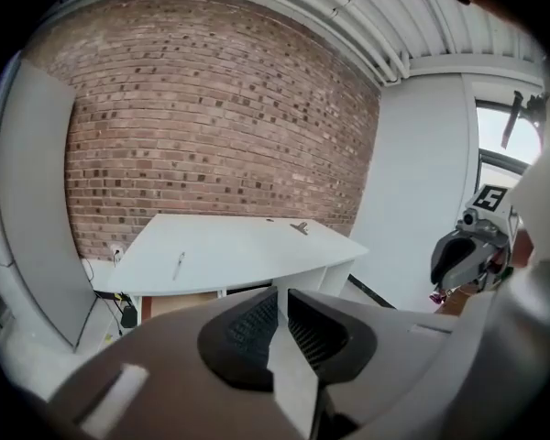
measured depth of pixel (214, 116): 27.3 inches.
pixel (250, 147) depth estimate: 33.5 inches.
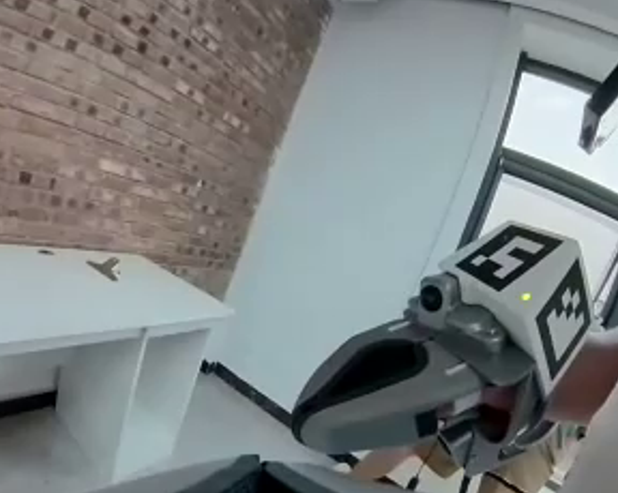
measured depth of pixel (284, 155): 79.1 inches.
pixel (7, 183) depth estimate: 31.1 inches.
